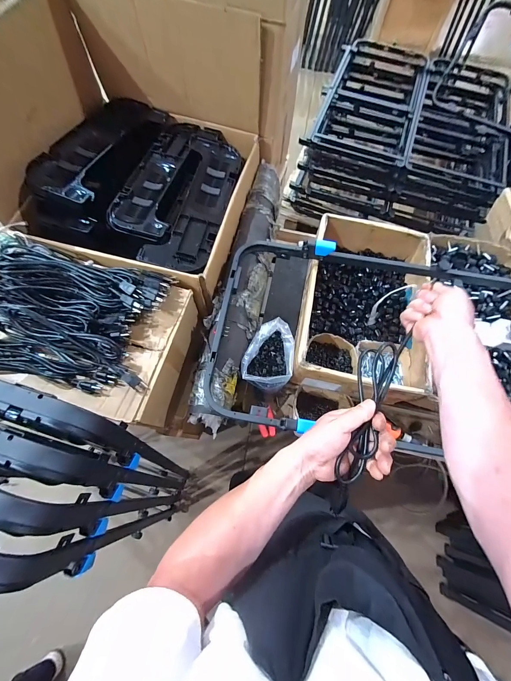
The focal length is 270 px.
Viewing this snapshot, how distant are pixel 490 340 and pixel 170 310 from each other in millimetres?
962

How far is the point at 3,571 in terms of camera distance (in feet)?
1.292

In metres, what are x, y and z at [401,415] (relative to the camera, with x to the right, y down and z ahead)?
(0.474, 0.243, 0.863)

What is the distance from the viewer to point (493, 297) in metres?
0.859

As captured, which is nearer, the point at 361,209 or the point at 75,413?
the point at 75,413

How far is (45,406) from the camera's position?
0.435 metres

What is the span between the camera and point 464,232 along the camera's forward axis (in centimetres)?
159.6

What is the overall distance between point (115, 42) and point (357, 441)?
114.4 cm

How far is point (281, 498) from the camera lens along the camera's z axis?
1.254 ft

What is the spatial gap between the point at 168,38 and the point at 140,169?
1.073ft

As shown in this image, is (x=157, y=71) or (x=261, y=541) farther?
(x=157, y=71)

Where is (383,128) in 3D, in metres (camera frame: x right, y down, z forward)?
(0.837, -1.393, 1.759)

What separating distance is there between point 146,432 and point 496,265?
5.518 ft

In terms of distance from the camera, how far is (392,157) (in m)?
1.415

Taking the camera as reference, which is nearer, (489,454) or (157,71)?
(489,454)

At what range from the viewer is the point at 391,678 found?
0.232 m

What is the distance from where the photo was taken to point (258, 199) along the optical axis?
856 mm

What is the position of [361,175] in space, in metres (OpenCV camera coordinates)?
(0.626, -0.972, 1.583)

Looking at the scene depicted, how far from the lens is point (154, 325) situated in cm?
65.1

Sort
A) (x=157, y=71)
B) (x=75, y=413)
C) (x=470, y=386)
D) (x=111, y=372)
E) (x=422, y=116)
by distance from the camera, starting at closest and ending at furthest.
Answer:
(x=470, y=386), (x=75, y=413), (x=111, y=372), (x=157, y=71), (x=422, y=116)

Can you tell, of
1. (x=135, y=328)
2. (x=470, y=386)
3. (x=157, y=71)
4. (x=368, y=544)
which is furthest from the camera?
(x=157, y=71)

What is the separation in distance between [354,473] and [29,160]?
1014 mm

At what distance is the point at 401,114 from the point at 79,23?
172.8 centimetres
